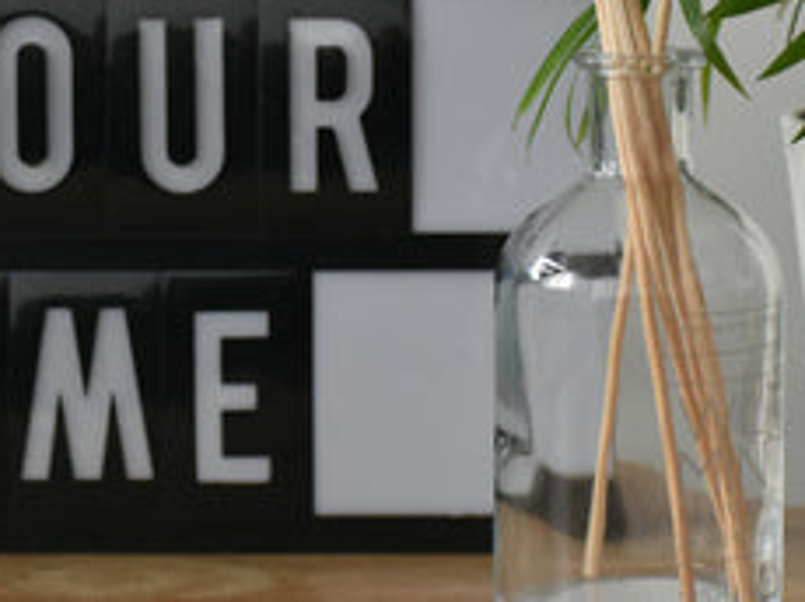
the camera and the glass bottle neck more than 1m apart? Answer yes or no. No.
What's the depth of the point at (x=68, y=400) in this frame? ~0.771m.
Could you work out the distance between the glass bottle neck at pixel (x=635, y=103) and the point at (x=68, y=400)? ~0.183m.
Judging from the image, how far is the point at (x=274, y=323) from the point at (x=449, y=393)? ~0.047m.
Tell me how far into the scene the point at (x=274, y=323) sits, measured from the camera. ~0.767m.
distance camera the point at (x=449, y=393) ~0.768m.
i need the depth for the point at (x=491, y=204) ~0.767m.
